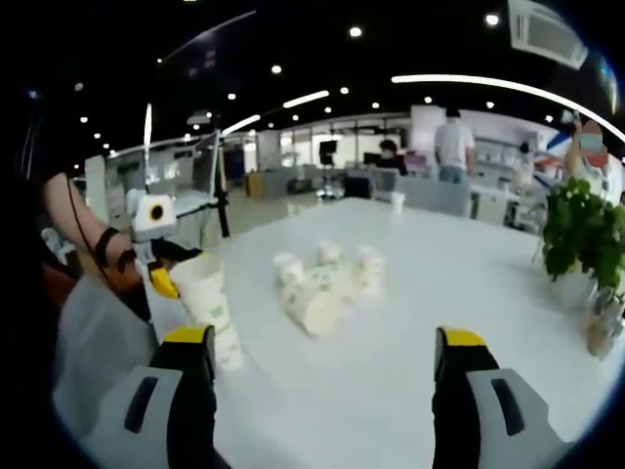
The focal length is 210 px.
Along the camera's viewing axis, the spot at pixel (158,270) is 0.188 meters out.
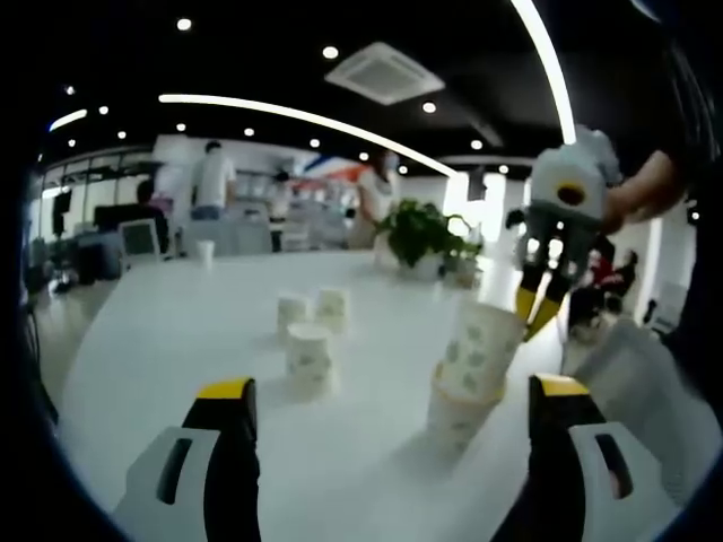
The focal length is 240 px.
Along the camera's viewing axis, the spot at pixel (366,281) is 0.810 meters out.
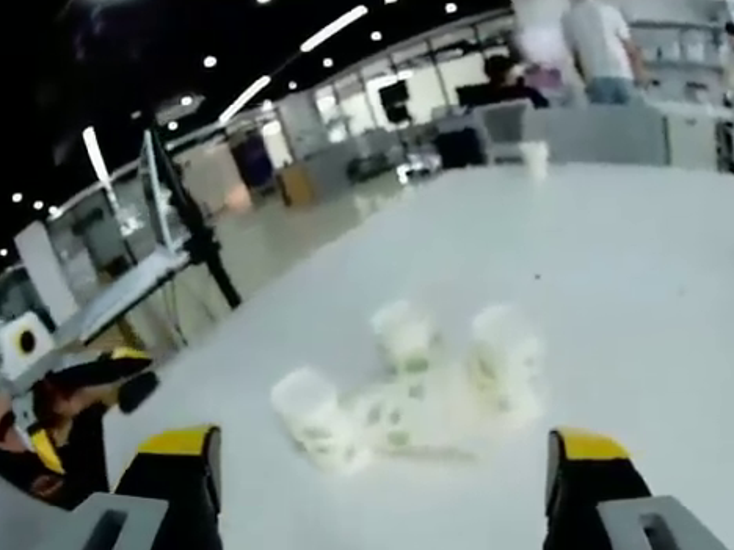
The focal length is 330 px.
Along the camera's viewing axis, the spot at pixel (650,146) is 0.601 meters out.
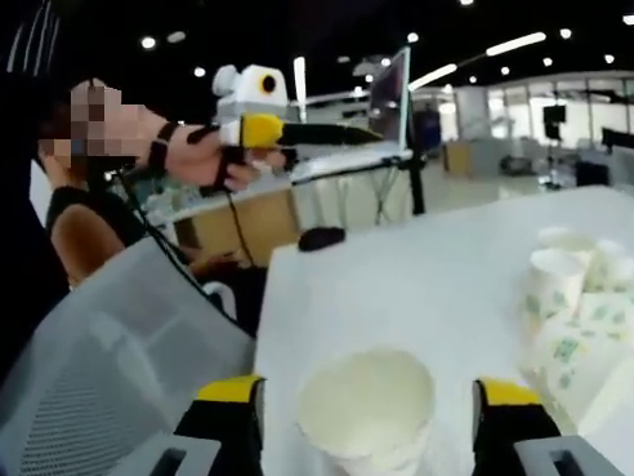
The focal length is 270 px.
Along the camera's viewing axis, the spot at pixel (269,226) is 1.953 meters out.
